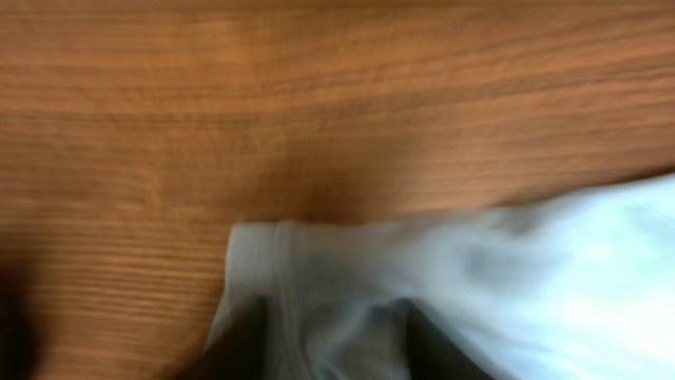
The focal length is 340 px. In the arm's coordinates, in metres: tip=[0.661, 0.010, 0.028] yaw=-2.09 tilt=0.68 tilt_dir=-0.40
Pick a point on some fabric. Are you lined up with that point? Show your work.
Fabric: pixel (540, 280)
Going straight down, the gripper lands at: (340, 305)
Gap right in the picture ≈ 0.061 m
Gap up in the picture ≈ 0.008 m
Picture right, in the arm's axes = (cos(yaw), sin(yaw)) = (cos(-2.09), sin(-2.09)) = (-0.496, -0.868)
Picture up, in the arm's axes = (-sin(yaw), cos(yaw)) = (0.868, -0.496)
Move = gap right · picture right + gap up · picture up = 0.061 · (-0.496, -0.868) + 0.008 · (0.868, -0.496) = (-0.023, -0.057) m
Target = tip + move = (0.661, 0.010) + (-0.023, -0.057) = (0.638, -0.047) m
Distance to move = √((-0.023)² + (-0.057)²) = 0.061 m
Lined up (within 0.02 m)? 0.061 ≥ 0.02, so no
